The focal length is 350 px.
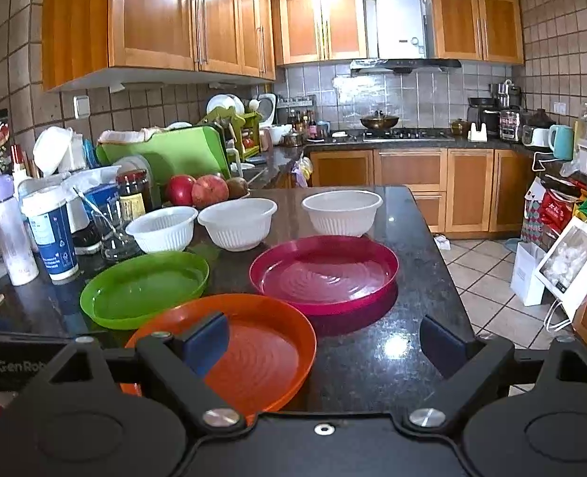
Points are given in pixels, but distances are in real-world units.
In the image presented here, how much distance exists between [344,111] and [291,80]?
1.905 ft

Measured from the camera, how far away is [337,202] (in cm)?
59.7

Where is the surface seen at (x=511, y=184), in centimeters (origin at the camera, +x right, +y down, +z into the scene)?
(178.5, -44.6, 247.6)

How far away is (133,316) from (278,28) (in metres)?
2.878

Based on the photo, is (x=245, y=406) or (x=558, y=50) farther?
(x=558, y=50)

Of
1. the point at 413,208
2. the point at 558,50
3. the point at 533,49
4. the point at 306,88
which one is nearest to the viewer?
the point at 413,208

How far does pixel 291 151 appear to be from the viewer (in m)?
2.451

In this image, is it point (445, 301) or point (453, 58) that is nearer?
point (445, 301)

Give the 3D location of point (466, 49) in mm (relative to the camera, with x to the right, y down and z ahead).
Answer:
(1399, -1576, 2353)

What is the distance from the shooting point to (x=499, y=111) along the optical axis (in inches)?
95.95

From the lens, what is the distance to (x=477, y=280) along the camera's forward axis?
214.9 cm

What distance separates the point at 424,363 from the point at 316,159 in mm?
2551

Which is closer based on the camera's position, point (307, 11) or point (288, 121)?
point (307, 11)

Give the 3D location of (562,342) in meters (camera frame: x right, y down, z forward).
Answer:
(0.070, 0.028, 0.070)

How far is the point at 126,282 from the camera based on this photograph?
477 mm

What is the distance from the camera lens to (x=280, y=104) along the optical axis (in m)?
3.030

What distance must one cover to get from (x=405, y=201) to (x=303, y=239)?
1.000 ft

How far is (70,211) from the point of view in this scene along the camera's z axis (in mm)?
592

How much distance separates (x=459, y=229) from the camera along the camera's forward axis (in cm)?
274.2

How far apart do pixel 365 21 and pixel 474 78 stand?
1146 mm

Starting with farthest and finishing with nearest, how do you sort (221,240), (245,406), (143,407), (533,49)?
(533,49)
(221,240)
(245,406)
(143,407)

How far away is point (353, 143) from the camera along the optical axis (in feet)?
8.615

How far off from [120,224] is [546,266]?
5.468 ft
